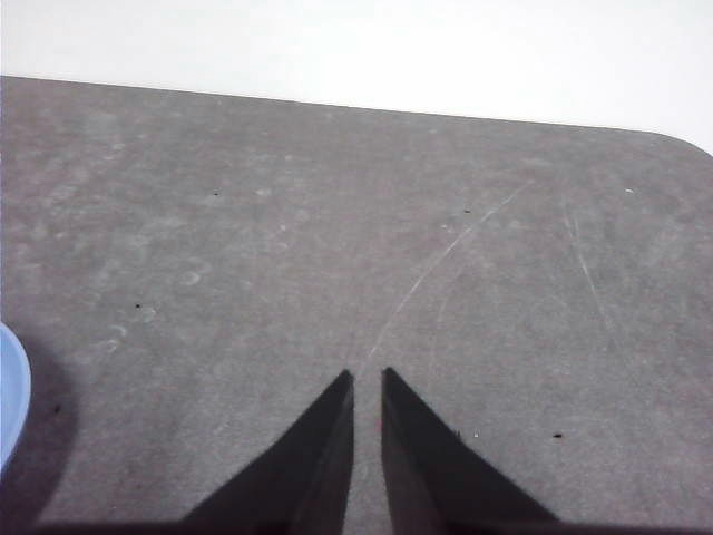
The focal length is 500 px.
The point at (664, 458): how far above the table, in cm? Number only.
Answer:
0.0
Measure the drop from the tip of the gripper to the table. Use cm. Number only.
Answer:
11.7
